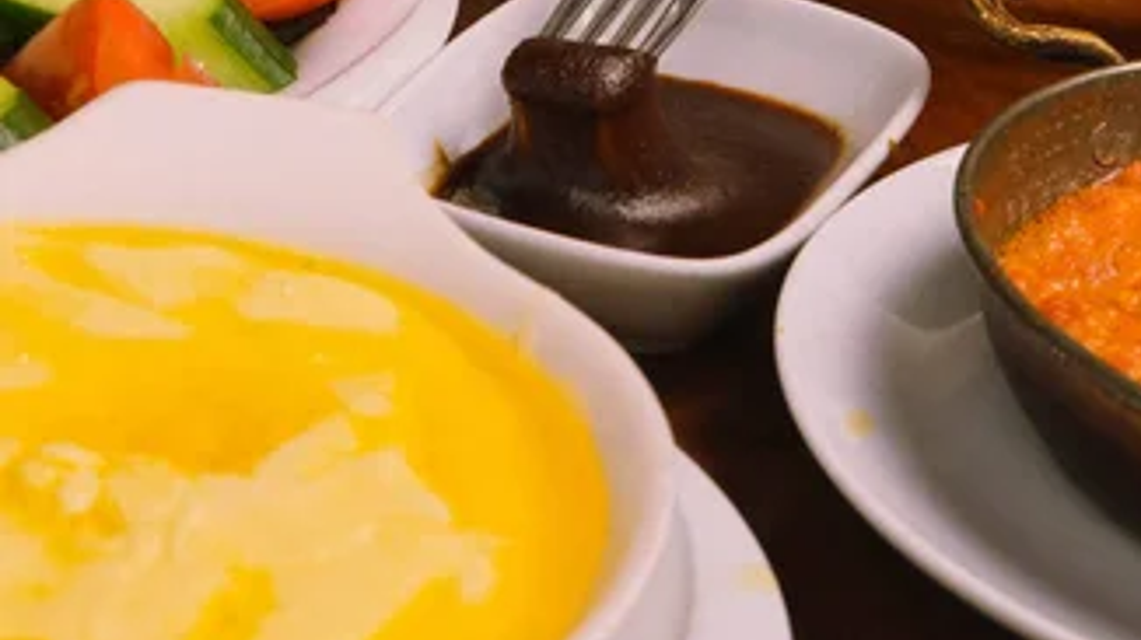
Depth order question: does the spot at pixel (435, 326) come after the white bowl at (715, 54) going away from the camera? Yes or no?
no

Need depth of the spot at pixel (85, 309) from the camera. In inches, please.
30.7in

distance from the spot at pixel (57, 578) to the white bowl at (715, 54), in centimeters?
30.8cm

